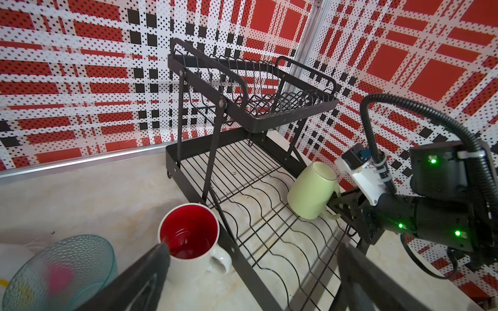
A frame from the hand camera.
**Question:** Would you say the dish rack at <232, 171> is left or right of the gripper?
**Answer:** left

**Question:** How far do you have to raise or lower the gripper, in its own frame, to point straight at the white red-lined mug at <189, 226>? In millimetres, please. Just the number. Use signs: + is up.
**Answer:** -152

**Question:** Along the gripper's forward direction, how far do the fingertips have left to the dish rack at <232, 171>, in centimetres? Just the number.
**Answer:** 34.4

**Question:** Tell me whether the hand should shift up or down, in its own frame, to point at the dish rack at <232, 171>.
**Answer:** down

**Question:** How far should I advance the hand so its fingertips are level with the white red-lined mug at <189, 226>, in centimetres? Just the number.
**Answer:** 15.3

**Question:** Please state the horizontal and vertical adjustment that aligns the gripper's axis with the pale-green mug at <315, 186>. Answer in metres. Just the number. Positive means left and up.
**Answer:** -0.131, -0.130

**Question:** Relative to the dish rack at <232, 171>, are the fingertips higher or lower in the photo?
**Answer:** lower

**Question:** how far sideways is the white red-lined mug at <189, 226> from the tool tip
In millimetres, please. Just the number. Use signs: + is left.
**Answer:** +107

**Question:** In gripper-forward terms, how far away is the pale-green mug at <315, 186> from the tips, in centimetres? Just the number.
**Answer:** 23.0

